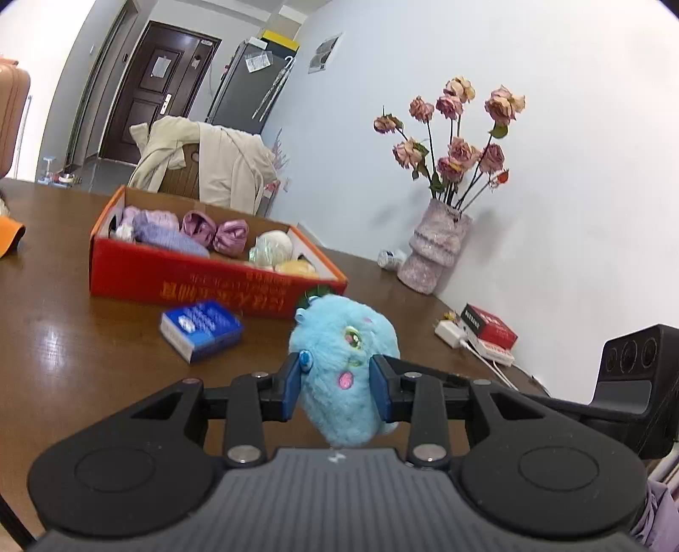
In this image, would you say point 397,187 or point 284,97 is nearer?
point 397,187

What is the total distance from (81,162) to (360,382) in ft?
13.879

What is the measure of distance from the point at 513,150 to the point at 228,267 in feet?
2.473

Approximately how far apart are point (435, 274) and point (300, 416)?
0.611 m

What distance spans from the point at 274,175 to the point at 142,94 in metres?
3.778

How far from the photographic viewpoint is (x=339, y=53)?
1.662 metres

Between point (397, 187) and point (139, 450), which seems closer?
point (139, 450)

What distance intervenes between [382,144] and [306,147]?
2.456 feet

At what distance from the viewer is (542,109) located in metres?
0.605

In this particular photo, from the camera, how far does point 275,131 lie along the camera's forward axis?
2328 mm

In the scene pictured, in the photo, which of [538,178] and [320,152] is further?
[320,152]

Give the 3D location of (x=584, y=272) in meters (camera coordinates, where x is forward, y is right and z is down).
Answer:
(0.513, 0.513, -0.023)

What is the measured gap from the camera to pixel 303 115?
1907 millimetres

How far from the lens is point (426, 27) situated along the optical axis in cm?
100.8

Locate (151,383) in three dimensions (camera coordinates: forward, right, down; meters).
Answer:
(0.216, -0.151, 0.081)

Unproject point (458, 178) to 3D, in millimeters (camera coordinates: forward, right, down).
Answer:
(659, 273, -237)

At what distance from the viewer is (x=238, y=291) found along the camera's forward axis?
1.125ft

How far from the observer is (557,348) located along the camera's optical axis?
0.543 metres

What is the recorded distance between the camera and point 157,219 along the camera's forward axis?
0.418m

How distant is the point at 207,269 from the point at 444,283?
2.202 feet

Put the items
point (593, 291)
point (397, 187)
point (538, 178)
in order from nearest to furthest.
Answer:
point (593, 291) → point (538, 178) → point (397, 187)

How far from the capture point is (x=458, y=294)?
0.789m

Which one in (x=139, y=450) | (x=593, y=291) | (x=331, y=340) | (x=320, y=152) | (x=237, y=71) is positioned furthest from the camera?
(x=237, y=71)
